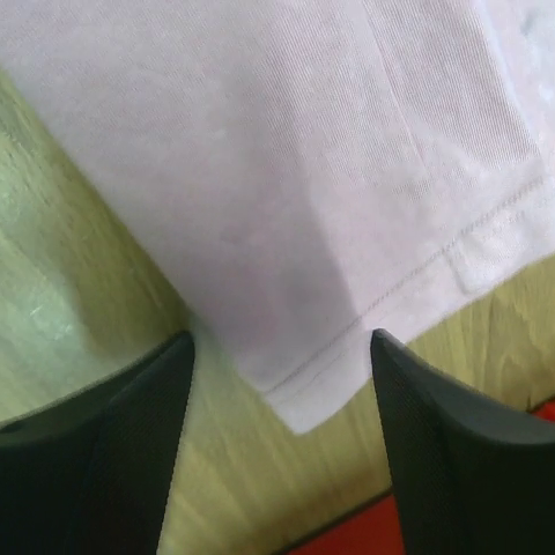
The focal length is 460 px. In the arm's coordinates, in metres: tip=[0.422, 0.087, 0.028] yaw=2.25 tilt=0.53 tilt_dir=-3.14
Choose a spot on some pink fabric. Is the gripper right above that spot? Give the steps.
Pink fabric: at (333, 170)
Going straight down, the gripper lands at: (267, 321)
Error right in the image ≈ 0.024 m
Error up in the image ≈ 0.051 m
Image right, in the arm's axes = (cos(yaw), sin(yaw)) = (cos(2.25), sin(2.25)) = (-0.628, 0.778)
Image up, in the arm's axes = (-sin(yaw), cos(yaw)) = (-0.778, -0.628)
Move = error right * image right + error up * image up = 0.024 * (-0.628, 0.778) + 0.051 * (-0.778, -0.628) = (-0.055, -0.013) m
Target = tip + move = (0.422, 0.087) + (-0.055, -0.013) = (0.367, 0.074) m
Distance to move = sqrt((-0.055)^2 + (-0.013)^2) = 0.057 m
Lined up (within 0.02 m)? 0.057 >= 0.02, so no
